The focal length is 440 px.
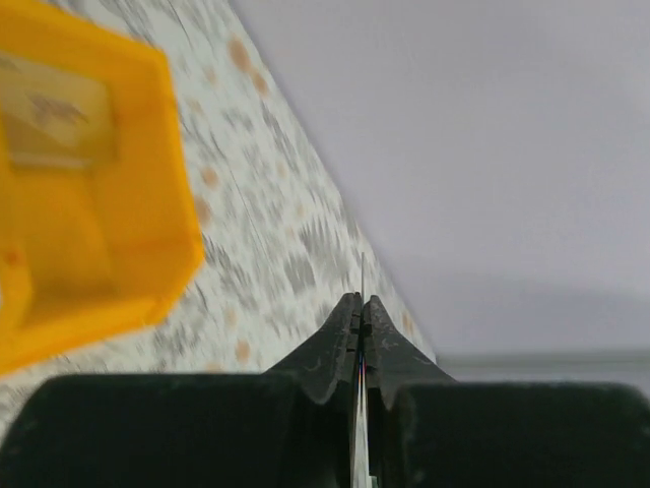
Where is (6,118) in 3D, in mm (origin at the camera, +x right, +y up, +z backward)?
(-169, 67, -248)

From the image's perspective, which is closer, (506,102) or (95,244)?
(95,244)

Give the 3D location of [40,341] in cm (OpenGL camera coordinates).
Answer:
(-14.5, -5.0, -23.6)

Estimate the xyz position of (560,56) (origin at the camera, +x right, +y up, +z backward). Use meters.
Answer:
(0.252, 0.201, -0.445)

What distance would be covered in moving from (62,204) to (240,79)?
0.263m

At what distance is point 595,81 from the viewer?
0.454 metres

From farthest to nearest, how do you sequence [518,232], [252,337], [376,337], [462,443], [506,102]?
1. [518,232]
2. [506,102]
3. [252,337]
4. [376,337]
5. [462,443]

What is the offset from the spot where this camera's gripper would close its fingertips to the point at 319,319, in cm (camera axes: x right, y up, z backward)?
(-1.8, -8.0, -43.4)

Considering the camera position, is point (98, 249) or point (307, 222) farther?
point (307, 222)

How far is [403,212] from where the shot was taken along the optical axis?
0.703 m

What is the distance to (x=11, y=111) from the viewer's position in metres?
0.250

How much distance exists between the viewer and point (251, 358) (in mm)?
450

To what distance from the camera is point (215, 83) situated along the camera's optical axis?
0.458 metres

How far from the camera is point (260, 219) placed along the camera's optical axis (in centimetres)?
49.8

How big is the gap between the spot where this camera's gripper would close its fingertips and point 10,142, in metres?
0.219

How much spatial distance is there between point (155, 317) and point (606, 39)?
19.29 inches

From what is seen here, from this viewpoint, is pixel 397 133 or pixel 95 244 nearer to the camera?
pixel 95 244

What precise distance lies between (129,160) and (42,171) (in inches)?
1.95

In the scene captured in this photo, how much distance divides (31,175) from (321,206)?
0.390 m

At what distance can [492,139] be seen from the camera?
1.806ft

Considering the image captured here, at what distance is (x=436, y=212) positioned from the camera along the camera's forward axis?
684 millimetres

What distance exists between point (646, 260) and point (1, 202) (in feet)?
2.572

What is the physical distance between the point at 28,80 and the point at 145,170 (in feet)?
0.247

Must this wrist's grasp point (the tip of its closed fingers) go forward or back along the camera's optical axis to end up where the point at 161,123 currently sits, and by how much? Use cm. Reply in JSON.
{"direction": "forward", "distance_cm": 14.3}

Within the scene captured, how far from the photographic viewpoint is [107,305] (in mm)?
277

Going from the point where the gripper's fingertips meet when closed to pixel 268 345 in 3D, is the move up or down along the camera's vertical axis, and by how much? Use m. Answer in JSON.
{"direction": "down", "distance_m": 0.089}

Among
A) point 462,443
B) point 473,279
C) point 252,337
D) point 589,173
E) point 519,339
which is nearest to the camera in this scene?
point 462,443
